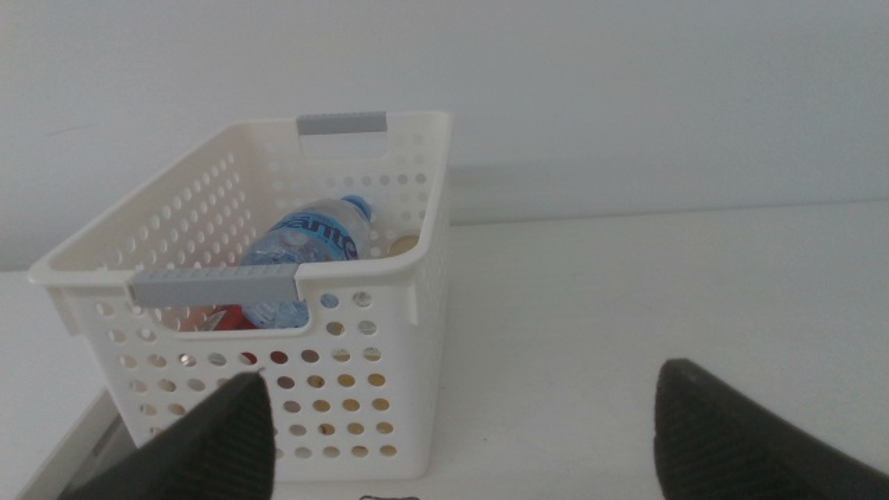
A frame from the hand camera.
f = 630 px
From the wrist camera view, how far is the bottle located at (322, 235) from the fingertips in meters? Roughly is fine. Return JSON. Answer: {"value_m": 0.28}
